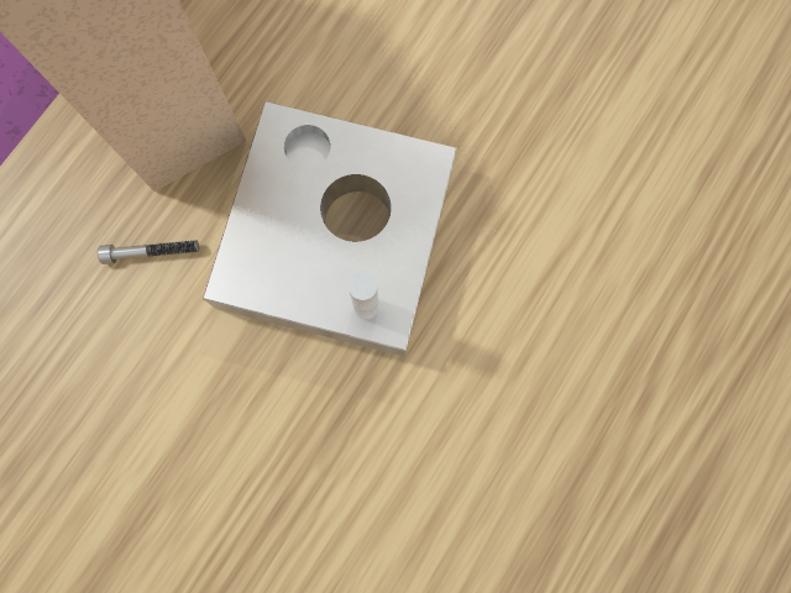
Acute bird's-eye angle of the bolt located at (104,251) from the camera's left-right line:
6°
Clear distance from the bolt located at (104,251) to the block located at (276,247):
1.2 centimetres
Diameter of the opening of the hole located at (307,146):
1.8 centimetres
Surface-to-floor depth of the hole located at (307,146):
0.7 centimetres
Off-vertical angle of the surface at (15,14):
0°
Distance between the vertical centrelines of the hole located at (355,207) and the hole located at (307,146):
3.1 centimetres
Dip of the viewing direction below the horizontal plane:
79°
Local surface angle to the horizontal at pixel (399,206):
0°
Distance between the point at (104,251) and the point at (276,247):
7.1 centimetres
